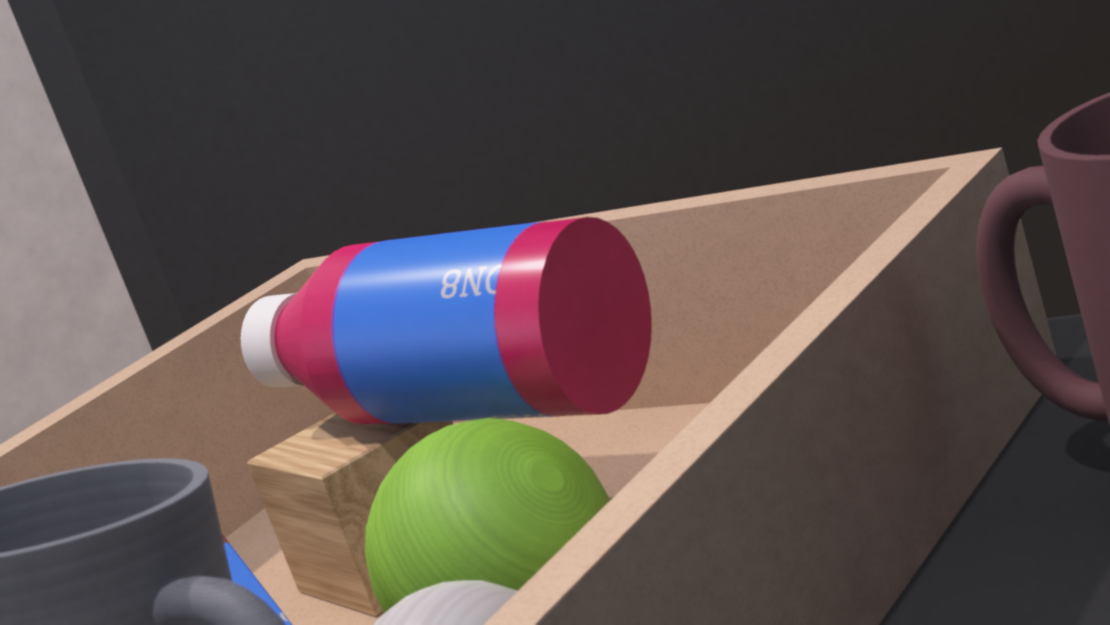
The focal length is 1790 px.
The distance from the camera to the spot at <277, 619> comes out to 33.5 centimeters.
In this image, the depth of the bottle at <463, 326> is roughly 50.1 centimeters.
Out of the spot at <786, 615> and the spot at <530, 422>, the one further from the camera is the spot at <530, 422>.
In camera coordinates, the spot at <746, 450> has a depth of 40.9 centimeters.
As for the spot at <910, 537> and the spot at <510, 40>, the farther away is the spot at <510, 40>.
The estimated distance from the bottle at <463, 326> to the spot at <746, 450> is 11.8 centimeters.
